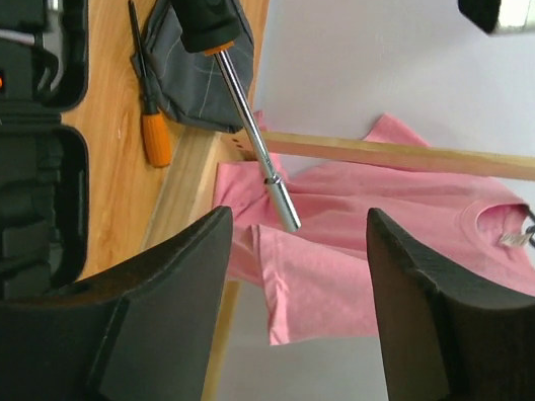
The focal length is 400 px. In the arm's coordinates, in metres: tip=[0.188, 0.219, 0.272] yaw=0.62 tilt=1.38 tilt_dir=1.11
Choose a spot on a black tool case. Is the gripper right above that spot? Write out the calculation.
Black tool case: at (40, 152)
Where the gripper would land: left of the image
Gap right in the image ≈ 0.117 m
Gap up in the image ≈ -0.037 m
Image right, in the arm's axes = (cos(yaw), sin(yaw)) = (cos(0.62), sin(0.62)) = (0.814, 0.581)
Image up, in the arm's axes = (-sin(yaw), cos(yaw)) = (-0.581, 0.814)
Move = gap right · image right + gap up · image up = 0.117 · (0.814, 0.581) + (-0.037) · (-0.581, 0.814) = (0.117, 0.038) m
Target = tip + move = (0.188, 0.219) + (0.117, 0.038) = (0.305, 0.257) m
Distance to move = √(0.117² + 0.038²) = 0.123 m
Lined up (within 0.02 m)? 0.123 ≥ 0.02, so no
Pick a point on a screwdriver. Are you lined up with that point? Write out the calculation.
Screwdriver: at (154, 129)
Where the gripper would land: left of the image
Gap right in the image ≈ 0.256 m
Gap up in the image ≈ -0.058 m
Image right, in the arm's axes = (cos(yaw), sin(yaw)) = (cos(0.62), sin(0.62)) = (0.814, 0.581)
Image up, in the arm's axes = (-sin(yaw), cos(yaw)) = (-0.581, 0.814)
Move = gap right · image right + gap up · image up = 0.256 · (0.814, 0.581) + (-0.058) · (-0.581, 0.814) = (0.242, 0.102) m
Target = tip + move = (0.188, 0.219) + (0.242, 0.102) = (0.430, 0.321) m
Distance to move = √(0.242² + 0.102²) = 0.263 m
Lined up (within 0.02 m)? 0.263 ≥ 0.02, so no
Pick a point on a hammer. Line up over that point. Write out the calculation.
Hammer: at (51, 43)
Where the gripper would land: left of the image
Gap right in the image ≈ 0.137 m
Gap up in the image ≈ 0.047 m
Image right, in the arm's axes = (cos(yaw), sin(yaw)) = (cos(0.62), sin(0.62)) = (0.814, 0.581)
Image up, in the arm's axes = (-sin(yaw), cos(yaw)) = (-0.581, 0.814)
Move = gap right · image right + gap up · image up = 0.137 · (0.814, 0.581) + 0.047 · (-0.581, 0.814) = (0.084, 0.118) m
Target = tip + move = (0.188, 0.219) + (0.084, 0.118) = (0.272, 0.337) m
Distance to move = √(0.084² + 0.118²) = 0.145 m
Lined up already (within 0.02 m)? 0.145 ≥ 0.02, so no
